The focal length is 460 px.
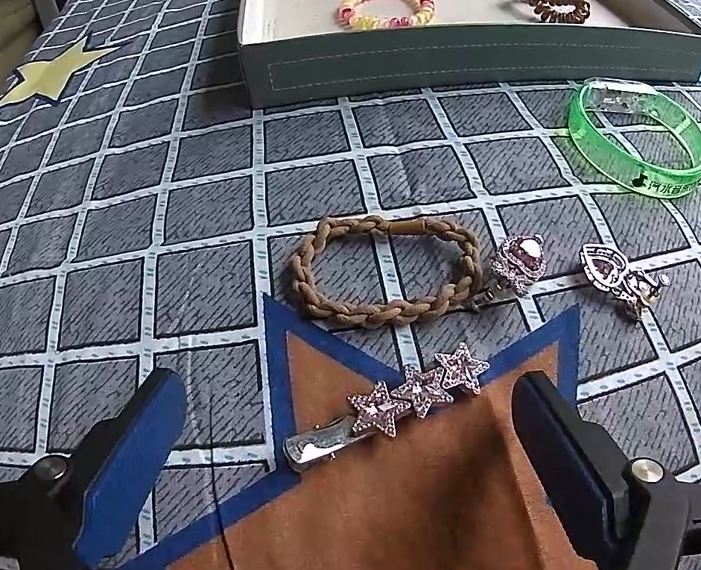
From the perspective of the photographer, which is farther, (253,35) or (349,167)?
(253,35)

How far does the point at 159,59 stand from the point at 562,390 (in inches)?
11.78

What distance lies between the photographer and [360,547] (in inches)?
4.23

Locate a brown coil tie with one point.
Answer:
(554, 0)

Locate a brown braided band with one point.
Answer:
(387, 272)

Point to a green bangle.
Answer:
(640, 138)

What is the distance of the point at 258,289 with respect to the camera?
15.4 centimetres

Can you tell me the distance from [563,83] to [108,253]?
24.1cm

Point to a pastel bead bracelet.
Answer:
(387, 9)

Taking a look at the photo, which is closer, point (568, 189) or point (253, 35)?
point (568, 189)

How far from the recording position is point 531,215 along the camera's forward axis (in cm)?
16.4

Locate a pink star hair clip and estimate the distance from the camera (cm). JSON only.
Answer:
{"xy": [387, 414], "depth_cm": 12.1}

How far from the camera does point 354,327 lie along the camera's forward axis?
0.145 m

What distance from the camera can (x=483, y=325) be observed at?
0.142 m

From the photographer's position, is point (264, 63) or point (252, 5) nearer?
point (264, 63)

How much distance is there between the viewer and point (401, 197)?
0.174 m

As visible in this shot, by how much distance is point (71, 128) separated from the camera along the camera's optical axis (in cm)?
22.6

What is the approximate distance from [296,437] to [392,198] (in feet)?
0.318

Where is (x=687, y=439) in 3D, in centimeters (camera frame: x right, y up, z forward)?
(10.7, -5.1, 11.1)

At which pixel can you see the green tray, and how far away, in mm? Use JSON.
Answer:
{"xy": [476, 71], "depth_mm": 207}

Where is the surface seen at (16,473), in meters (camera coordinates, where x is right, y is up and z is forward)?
(-0.114, -0.068, 0.118)

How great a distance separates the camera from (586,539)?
6.9 centimetres

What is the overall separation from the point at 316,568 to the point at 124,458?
2.32 inches
